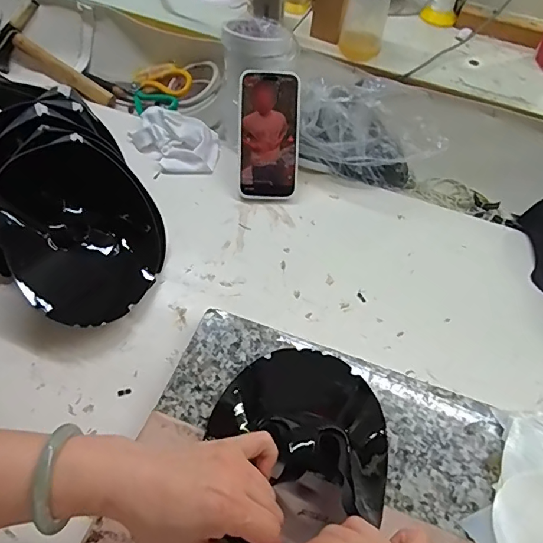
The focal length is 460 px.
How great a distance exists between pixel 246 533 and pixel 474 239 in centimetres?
48.6

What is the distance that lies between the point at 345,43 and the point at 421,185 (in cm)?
24.6

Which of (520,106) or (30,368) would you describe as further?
(520,106)

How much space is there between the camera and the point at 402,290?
571 mm

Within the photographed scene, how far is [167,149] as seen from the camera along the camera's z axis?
677 mm

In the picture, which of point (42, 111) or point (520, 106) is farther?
point (520, 106)

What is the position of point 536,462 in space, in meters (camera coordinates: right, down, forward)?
(0.241, 0.174, 0.422)

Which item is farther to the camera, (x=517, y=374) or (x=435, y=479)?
(x=517, y=374)

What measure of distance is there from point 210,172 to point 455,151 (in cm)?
36.9

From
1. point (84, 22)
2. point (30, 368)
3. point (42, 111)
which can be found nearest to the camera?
point (30, 368)

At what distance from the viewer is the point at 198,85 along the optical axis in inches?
28.94

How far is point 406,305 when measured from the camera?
0.558m

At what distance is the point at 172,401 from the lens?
44.5 cm

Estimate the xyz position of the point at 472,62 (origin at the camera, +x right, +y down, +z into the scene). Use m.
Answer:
(0.311, -0.324, 0.719)

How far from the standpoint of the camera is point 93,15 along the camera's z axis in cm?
79.8

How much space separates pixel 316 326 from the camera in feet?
1.745

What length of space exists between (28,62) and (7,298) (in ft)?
1.838

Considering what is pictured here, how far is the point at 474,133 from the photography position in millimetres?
684

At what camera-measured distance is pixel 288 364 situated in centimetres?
47.0

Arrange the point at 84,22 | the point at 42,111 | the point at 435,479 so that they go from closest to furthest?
the point at 435,479 → the point at 42,111 → the point at 84,22

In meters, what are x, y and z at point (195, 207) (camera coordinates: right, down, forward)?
(-0.104, -0.087, 0.629)

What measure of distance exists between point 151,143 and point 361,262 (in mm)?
353

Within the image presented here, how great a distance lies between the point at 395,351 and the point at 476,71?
471 millimetres
